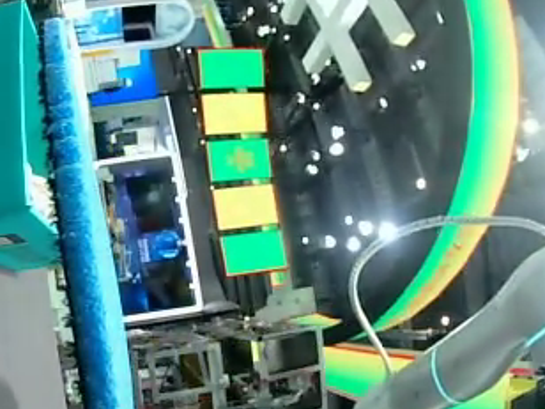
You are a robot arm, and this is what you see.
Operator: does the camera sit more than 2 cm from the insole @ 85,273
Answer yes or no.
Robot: Yes.
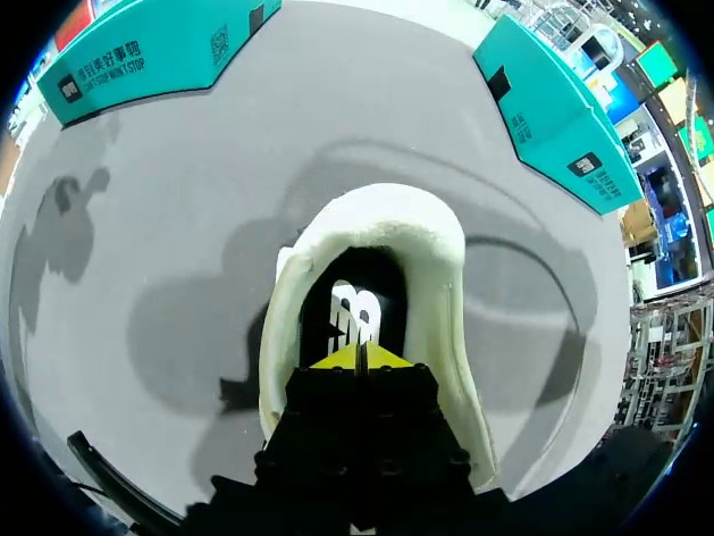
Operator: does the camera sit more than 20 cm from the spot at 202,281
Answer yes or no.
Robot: No.
